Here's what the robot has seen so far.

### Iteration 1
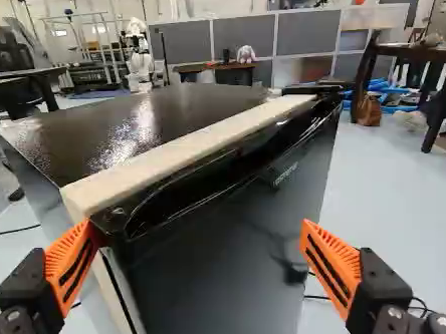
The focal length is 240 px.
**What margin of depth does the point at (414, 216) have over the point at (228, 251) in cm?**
approximately 112 cm


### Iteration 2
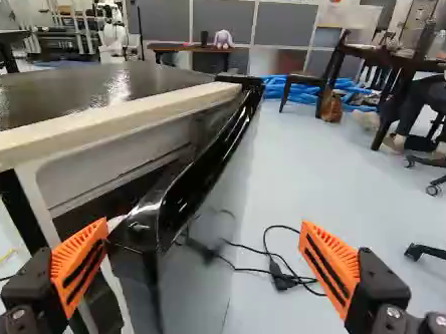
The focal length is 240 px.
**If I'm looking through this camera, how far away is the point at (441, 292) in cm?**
approximately 105 cm

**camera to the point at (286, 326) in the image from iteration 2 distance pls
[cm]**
approximately 85 cm

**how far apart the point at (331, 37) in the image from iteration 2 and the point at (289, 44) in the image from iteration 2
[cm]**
approximately 64 cm


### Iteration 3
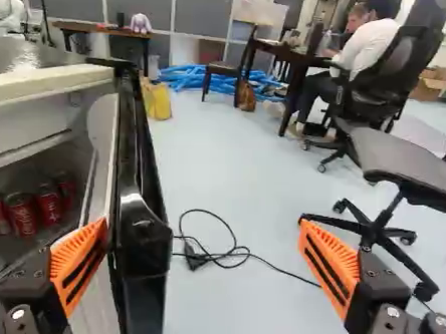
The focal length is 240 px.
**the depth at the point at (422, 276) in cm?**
approximately 113 cm

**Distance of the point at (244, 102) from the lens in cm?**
approximately 305 cm

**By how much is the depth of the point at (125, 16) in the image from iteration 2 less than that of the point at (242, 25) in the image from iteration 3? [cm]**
118 cm


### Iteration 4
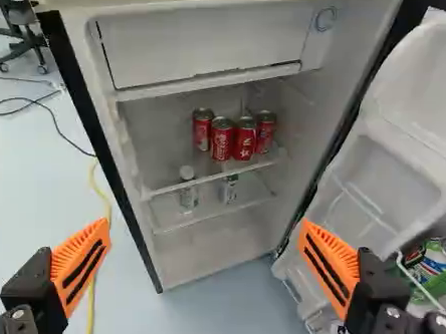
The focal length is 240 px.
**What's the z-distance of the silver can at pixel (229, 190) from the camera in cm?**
approximately 70 cm


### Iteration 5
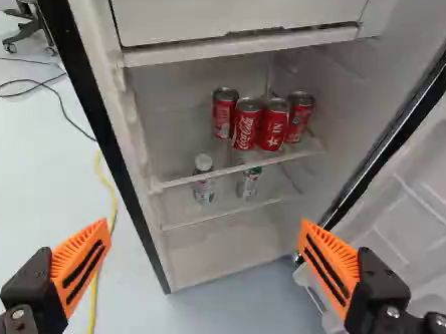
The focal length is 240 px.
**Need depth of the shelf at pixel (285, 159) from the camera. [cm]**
approximately 54 cm

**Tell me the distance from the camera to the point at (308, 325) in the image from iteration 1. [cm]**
approximately 83 cm


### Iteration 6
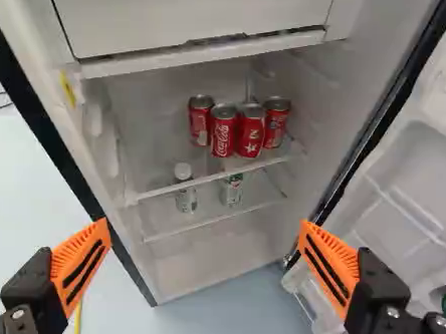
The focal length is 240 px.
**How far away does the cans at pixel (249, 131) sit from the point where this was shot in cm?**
approximately 48 cm

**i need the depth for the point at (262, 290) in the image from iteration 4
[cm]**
approximately 77 cm

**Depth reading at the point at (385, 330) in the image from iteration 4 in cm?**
approximately 10 cm

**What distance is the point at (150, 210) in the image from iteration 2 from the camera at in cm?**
approximately 18 cm

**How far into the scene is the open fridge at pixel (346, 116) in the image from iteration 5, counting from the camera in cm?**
approximately 49 cm

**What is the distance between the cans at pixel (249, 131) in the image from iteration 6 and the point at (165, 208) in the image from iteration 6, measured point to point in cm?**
approximately 32 cm

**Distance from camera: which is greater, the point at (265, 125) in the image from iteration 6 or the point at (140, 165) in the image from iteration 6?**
the point at (140, 165) in the image from iteration 6

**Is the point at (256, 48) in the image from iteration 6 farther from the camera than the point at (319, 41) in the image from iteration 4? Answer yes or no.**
no

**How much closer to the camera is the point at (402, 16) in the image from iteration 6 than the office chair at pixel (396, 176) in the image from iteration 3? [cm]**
58 cm

